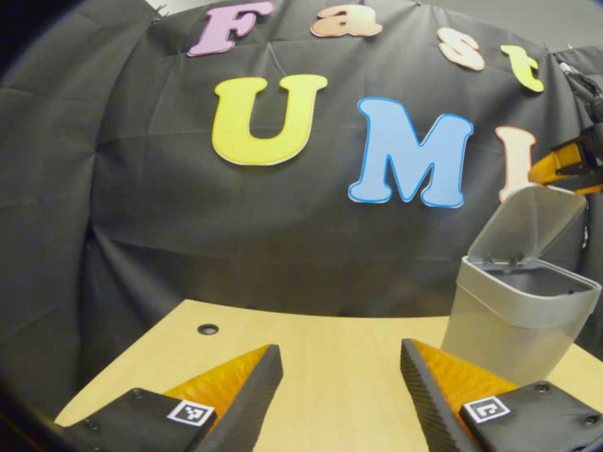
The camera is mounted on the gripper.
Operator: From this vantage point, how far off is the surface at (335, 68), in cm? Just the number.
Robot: 58.7
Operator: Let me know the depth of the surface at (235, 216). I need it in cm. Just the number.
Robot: 67.4
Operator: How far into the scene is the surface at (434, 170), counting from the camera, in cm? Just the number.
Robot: 62.1
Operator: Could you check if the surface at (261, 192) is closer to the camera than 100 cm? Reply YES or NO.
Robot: YES
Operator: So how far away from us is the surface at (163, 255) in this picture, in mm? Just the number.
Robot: 708
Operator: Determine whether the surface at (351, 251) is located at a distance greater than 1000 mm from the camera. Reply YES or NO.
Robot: NO
